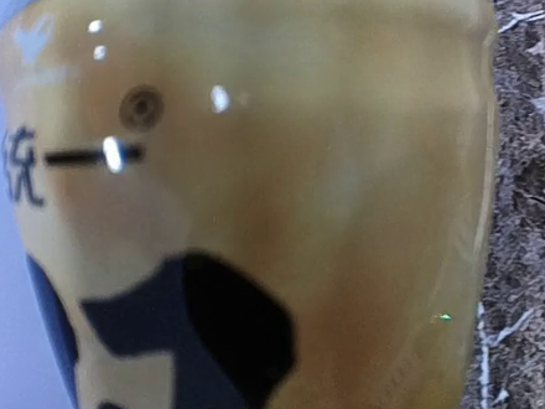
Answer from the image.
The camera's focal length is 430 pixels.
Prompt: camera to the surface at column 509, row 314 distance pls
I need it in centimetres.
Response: About 26.5cm.

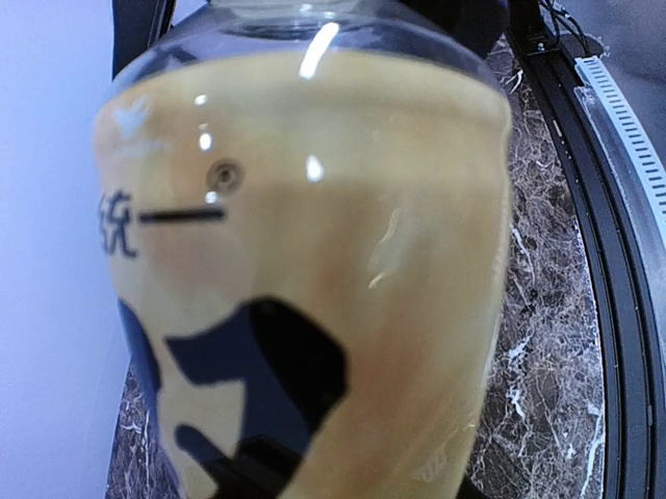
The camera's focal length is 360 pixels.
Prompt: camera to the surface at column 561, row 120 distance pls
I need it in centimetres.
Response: About 36.2cm.

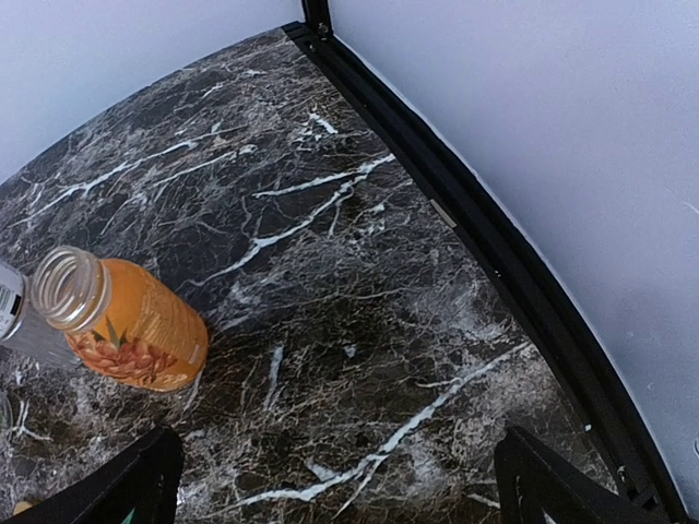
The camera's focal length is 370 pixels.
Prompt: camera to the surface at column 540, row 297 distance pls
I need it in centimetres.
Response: About 23.9cm.

